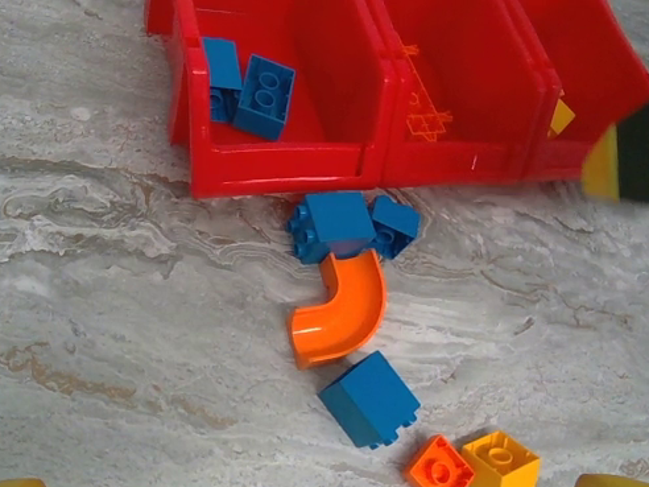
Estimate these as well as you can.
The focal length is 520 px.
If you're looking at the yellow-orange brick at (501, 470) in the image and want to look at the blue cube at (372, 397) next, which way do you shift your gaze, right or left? left
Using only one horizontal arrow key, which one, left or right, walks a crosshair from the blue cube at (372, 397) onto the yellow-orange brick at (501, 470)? right
